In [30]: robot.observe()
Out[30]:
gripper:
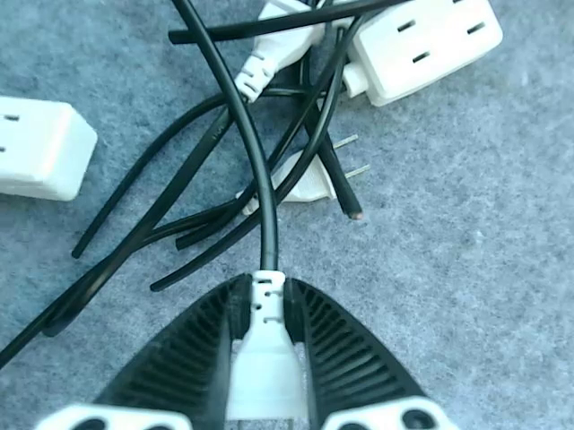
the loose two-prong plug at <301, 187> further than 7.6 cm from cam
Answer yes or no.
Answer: yes
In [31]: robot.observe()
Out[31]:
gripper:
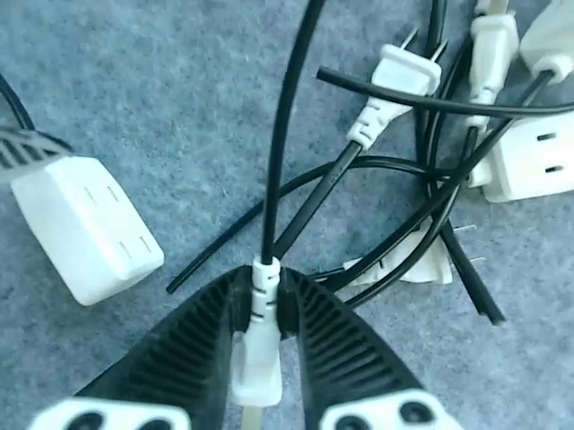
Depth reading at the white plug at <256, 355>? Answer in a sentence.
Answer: From where the picture was taken, the white plug at <256, 355> is about 12.3 cm away.
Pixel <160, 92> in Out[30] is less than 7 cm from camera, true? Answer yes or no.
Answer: no
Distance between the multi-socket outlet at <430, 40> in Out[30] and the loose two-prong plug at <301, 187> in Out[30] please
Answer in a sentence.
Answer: The loose two-prong plug at <301, 187> in Out[30] lies at a distance from the multi-socket outlet at <430, 40> in Out[30] of about 6.8 cm.
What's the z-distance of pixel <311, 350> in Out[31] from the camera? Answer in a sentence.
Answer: From where the picture was taken, pixel <311, 350> in Out[31] is about 9.5 cm away.
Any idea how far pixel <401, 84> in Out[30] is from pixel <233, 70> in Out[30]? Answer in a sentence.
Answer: Between pixel <401, 84> in Out[30] and pixel <233, 70> in Out[30], the distance is 6.4 cm.
